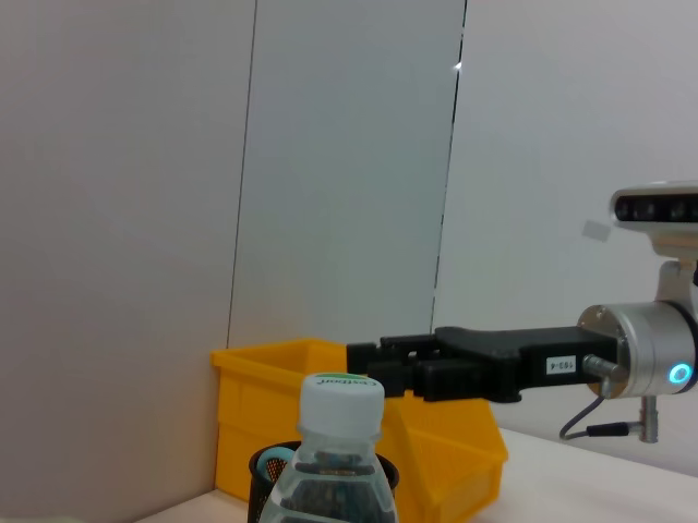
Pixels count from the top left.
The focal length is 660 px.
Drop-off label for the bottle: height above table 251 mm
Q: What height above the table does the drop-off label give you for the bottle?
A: 251 mm
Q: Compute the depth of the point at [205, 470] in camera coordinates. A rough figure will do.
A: Approximately 0.57 m.
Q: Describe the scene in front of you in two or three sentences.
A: A clear plastic bottle with a white cap stands in the foreground, in front of a dark mesh container and a yellow bin on a white surface. A robot arm with a black gripper reaches in from the right, with a camera-like device mounted above it. Plain pale wall panels fill the background.
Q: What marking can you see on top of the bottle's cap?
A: Green and white printed lettering
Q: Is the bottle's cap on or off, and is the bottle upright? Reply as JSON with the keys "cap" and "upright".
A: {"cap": "on", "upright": true}
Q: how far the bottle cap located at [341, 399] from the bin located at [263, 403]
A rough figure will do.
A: Approximately 0.31 m.
